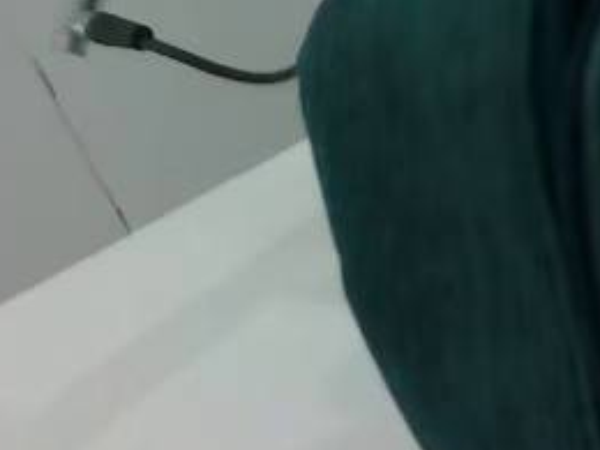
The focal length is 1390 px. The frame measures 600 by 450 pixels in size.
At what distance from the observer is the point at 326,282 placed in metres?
0.61

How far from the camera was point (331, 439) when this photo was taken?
0.48m

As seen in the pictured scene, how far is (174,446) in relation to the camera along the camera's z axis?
0.53 m

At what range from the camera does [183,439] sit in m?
0.53

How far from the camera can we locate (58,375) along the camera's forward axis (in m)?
0.64

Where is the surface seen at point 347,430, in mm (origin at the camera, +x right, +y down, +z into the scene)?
(16, 70, 483)

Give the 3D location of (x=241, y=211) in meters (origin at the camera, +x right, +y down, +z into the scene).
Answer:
(-0.031, -0.007, 0.745)

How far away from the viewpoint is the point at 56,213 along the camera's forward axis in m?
1.39

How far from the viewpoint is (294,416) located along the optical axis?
0.51 metres

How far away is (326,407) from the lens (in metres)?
0.51

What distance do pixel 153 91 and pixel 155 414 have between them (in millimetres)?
837

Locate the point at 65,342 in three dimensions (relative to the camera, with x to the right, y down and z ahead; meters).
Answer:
(-0.110, 0.055, 0.676)

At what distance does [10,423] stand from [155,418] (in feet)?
0.30

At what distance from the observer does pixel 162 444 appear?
21.04 inches
